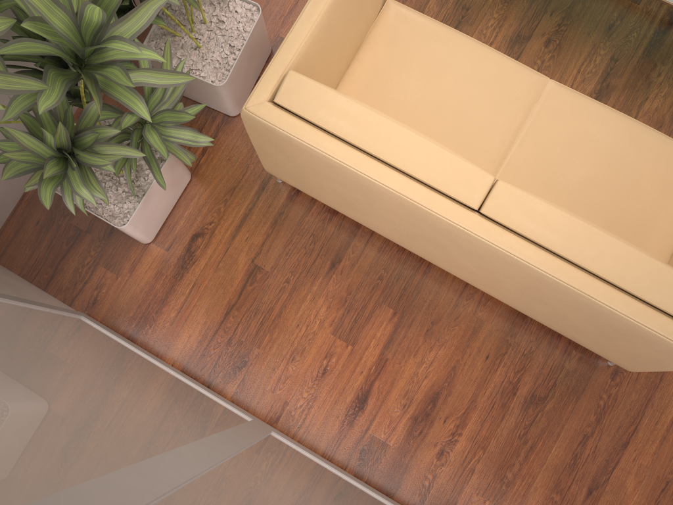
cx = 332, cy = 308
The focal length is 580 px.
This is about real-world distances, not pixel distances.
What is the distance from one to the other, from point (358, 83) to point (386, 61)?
15cm

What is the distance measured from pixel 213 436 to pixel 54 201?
1.69 metres

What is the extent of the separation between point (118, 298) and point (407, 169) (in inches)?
62.4

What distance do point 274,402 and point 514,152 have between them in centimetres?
150

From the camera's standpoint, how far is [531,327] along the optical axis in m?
2.66

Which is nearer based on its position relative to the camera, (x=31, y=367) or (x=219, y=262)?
(x=31, y=367)

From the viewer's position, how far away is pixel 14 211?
9.39 feet

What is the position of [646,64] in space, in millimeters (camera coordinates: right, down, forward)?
(1506, -1172, 2779)

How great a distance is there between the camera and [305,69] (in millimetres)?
2123

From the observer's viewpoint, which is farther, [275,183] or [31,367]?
[275,183]

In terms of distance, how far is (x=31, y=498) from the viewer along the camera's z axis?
0.87m

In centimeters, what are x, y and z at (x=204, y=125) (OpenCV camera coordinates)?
(-63, -90, 286)

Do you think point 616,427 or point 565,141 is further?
point 616,427

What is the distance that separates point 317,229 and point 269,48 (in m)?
0.93

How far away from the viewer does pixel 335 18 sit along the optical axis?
6.98 ft

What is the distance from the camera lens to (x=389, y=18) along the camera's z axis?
2436 mm

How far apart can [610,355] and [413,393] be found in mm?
839

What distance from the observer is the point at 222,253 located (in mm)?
2780

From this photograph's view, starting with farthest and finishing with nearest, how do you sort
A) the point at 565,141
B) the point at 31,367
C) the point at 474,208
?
the point at 565,141 → the point at 474,208 → the point at 31,367

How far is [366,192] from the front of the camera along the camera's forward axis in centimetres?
210

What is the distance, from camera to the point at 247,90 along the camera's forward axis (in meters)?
2.81

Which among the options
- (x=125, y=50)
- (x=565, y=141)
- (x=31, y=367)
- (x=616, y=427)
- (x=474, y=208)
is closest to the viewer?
(x=125, y=50)

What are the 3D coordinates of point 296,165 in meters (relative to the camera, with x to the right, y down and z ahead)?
(-0.14, -0.56, 2.26)
